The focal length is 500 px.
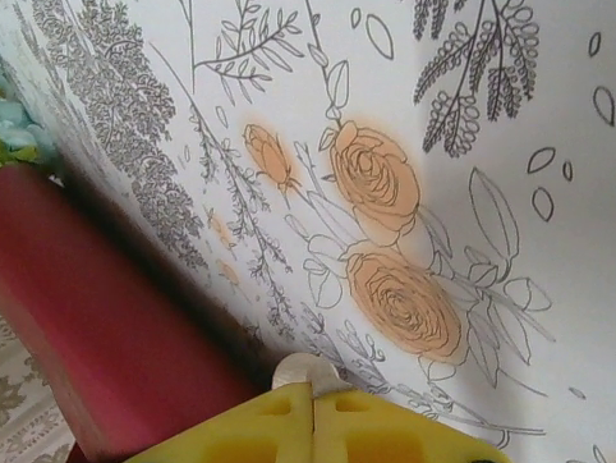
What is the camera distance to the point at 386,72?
3.77 inches

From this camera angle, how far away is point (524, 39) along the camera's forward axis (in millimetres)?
73

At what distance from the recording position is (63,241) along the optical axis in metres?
0.265

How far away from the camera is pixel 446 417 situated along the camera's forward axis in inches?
6.15

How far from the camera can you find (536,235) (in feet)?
0.303

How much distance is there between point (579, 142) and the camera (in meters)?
0.076

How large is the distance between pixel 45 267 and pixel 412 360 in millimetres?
196

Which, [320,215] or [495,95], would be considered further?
[320,215]

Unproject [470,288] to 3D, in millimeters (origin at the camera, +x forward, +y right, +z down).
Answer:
(114, 37, 13)

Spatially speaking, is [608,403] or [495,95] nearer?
[495,95]

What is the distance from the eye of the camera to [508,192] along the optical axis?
9.1 cm

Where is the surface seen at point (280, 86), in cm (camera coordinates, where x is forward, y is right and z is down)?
(12.2, -0.7, -3.6)

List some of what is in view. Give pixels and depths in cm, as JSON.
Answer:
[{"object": "paper", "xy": [86, 308], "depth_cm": 24.2}]

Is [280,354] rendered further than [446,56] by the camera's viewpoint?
Yes

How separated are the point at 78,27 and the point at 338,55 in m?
0.138

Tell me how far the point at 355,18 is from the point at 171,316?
197mm

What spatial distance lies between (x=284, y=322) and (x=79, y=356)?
103 millimetres

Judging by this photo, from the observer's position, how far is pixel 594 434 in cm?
11.2
